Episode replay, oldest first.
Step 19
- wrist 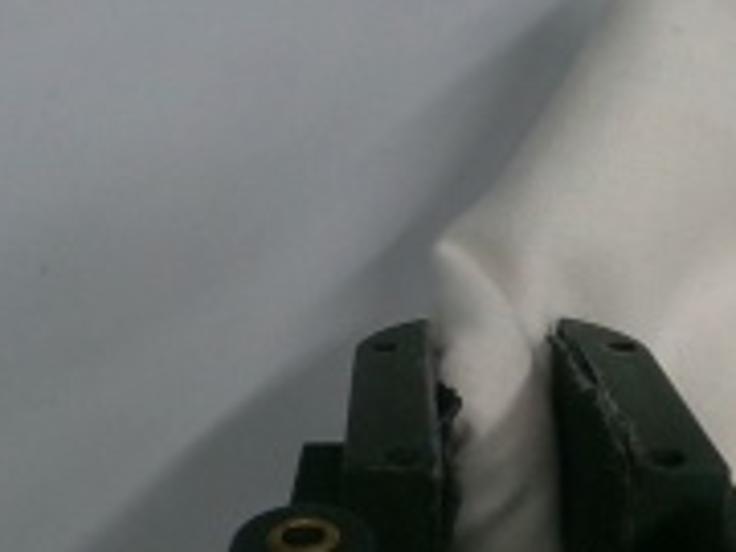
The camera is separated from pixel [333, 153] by 5.7 inches.
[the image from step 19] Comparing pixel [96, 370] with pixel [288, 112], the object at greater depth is pixel [288, 112].
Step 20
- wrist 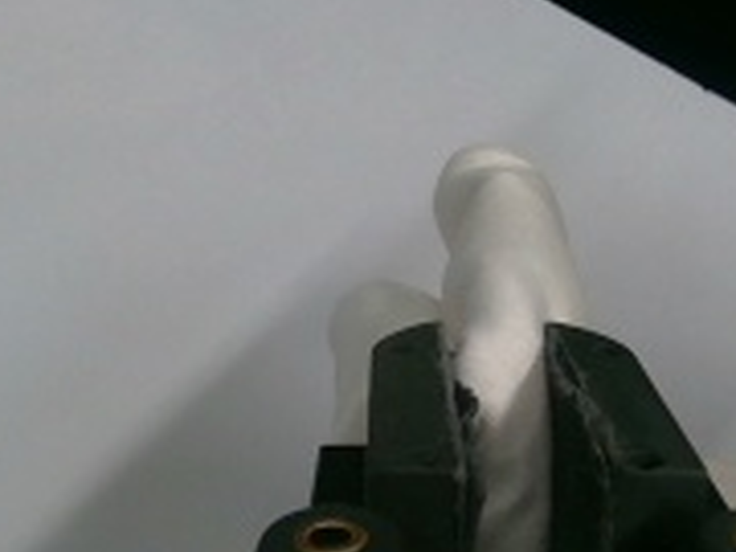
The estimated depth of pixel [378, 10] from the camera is 16.2 inches.
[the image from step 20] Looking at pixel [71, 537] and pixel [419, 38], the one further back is pixel [419, 38].
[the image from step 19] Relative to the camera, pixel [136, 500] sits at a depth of 4.3 inches.
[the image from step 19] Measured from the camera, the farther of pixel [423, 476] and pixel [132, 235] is pixel [132, 235].
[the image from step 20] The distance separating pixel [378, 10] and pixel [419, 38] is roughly 1.0 inches.
